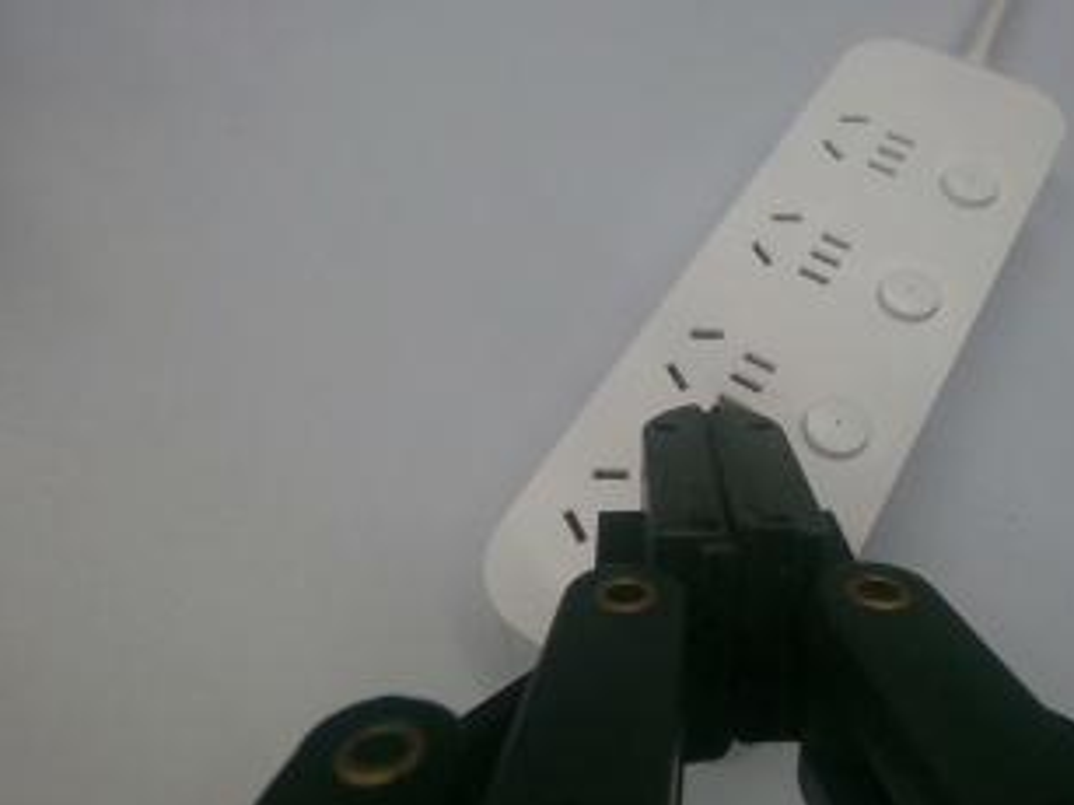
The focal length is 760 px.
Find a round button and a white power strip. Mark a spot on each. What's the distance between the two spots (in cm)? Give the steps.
Round button: at (834, 425), depth ~ 16.6 cm
White power strip: at (809, 323), depth ~ 18.0 cm
Gap across the image ~ 2.4 cm
Depth gap = 18.0 - 16.6 = 1.4 cm
Straight-line distance = sqrt(gap across the image**2 + depth gap**2) = sqrt(2.4**2 + 1.4**2) = 2.8 cm
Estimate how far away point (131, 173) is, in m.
0.248
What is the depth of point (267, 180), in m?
0.245
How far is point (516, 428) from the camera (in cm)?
20.3
